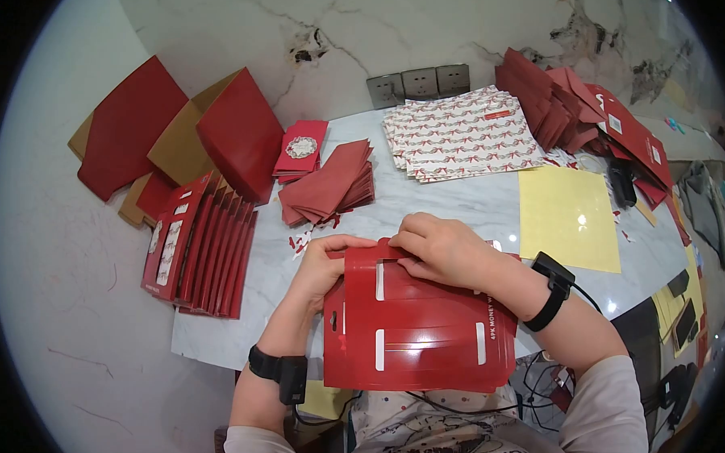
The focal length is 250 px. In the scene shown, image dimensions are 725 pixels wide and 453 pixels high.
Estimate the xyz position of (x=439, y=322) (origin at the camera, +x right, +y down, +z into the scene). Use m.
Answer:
(0.102, 0.127, 0.302)

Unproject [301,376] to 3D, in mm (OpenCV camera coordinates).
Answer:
(-73, 179, 251)

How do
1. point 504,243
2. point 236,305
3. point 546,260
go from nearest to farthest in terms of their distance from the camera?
point 546,260 → point 504,243 → point 236,305

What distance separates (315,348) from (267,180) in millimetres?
374

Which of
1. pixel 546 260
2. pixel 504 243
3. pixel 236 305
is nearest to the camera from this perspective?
pixel 546 260

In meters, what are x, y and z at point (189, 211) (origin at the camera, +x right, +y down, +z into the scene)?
(-0.290, -0.024, 0.344)

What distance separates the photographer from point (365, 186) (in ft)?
1.359

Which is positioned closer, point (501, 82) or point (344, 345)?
point (344, 345)

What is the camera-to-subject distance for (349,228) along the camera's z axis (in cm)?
42.1

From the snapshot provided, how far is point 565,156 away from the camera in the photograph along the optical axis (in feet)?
1.231

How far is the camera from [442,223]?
0.916 feet

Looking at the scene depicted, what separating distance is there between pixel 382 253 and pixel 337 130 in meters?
0.388

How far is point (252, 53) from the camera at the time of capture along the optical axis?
483 mm

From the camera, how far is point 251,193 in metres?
0.485

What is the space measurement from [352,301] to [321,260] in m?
0.068

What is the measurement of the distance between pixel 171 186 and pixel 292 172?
296mm

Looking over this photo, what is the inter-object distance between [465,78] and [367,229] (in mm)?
453

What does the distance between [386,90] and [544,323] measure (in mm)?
576

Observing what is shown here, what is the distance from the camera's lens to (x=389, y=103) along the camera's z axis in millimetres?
578

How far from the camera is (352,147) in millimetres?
476

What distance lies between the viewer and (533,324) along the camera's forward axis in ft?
0.744

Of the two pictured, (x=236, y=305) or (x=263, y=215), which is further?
(x=263, y=215)

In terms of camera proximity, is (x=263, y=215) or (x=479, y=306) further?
(x=263, y=215)
